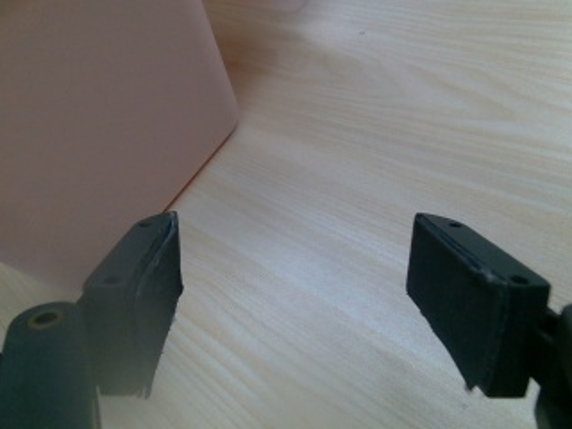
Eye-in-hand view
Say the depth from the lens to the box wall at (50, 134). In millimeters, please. Approximately 141 mm.
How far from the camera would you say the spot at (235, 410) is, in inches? Roughly 6.1 in from the viewpoint.
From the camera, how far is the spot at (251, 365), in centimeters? Close to 16.2 cm.
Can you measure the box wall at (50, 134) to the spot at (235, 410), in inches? That's roughly 5.1 in.
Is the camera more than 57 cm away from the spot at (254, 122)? No
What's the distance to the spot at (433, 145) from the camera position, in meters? Roughly 0.200 m from the viewpoint.
